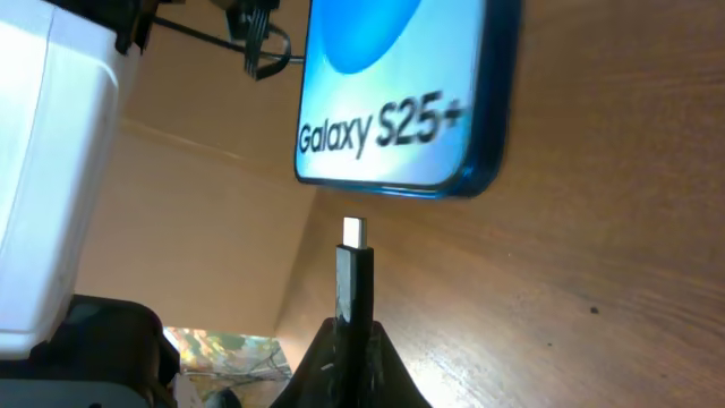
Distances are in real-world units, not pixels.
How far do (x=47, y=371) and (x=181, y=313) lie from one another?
657 millimetres

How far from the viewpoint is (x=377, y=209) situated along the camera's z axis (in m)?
0.618

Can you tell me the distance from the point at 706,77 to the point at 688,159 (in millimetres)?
62

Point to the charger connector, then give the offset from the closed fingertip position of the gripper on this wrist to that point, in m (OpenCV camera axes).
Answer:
[354,278], offset (-0.001, -0.017, -0.010)

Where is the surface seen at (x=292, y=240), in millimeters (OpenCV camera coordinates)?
(-157, 90, 870)

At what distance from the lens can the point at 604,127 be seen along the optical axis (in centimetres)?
31.9

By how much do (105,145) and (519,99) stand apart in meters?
0.393

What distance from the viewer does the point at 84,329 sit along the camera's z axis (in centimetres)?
23.3

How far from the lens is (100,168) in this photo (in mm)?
206

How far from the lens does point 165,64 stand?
687 mm

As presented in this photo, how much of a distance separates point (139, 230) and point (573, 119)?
757mm

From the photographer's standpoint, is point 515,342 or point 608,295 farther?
point 515,342

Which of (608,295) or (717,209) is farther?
(608,295)

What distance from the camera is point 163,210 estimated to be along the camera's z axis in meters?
0.737

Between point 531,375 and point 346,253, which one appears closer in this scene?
point 346,253

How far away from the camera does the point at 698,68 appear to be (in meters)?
0.270

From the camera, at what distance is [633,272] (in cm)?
27.2

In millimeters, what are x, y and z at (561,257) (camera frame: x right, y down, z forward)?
(179, 49, 323)
